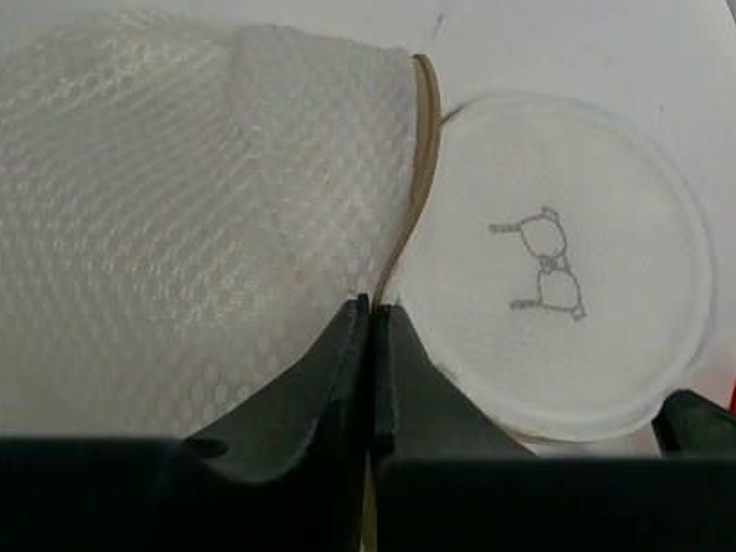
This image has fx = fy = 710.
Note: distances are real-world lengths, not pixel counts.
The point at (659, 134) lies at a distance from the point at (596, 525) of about 0.49 m.
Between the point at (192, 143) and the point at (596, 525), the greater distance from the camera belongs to the point at (192, 143).
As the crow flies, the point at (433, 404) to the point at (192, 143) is 0.16 m.
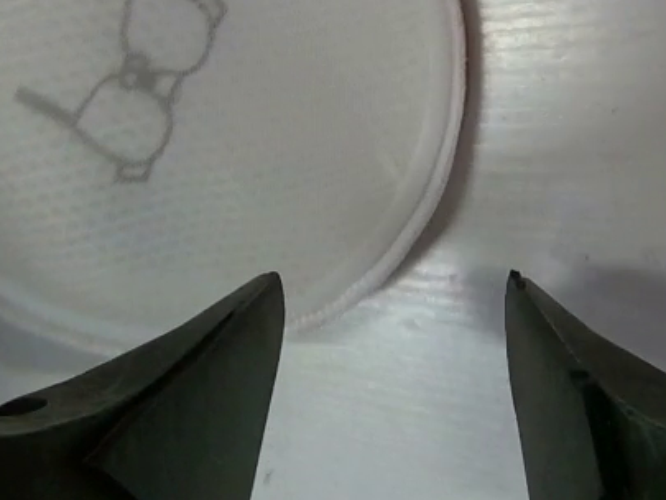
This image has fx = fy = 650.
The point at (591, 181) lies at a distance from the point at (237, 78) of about 0.11 m.
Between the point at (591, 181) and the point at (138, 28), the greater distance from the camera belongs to the point at (138, 28).
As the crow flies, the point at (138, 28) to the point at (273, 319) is 0.11 m.
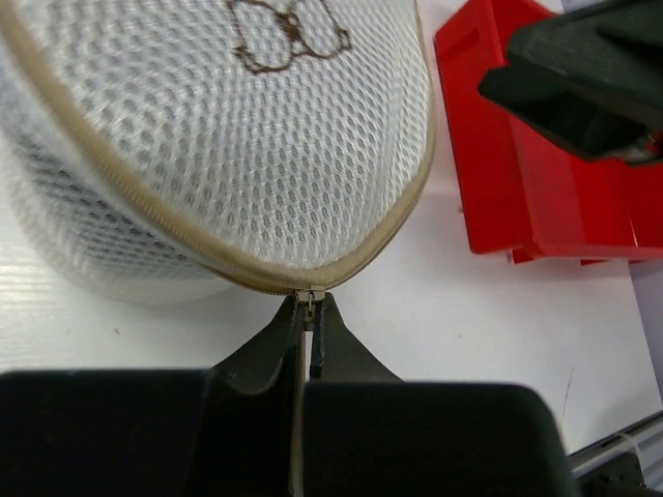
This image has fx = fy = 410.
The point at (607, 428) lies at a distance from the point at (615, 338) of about 0.12 m.
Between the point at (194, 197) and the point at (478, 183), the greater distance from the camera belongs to the point at (478, 183).
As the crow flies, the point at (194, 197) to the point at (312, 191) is 0.04 m.
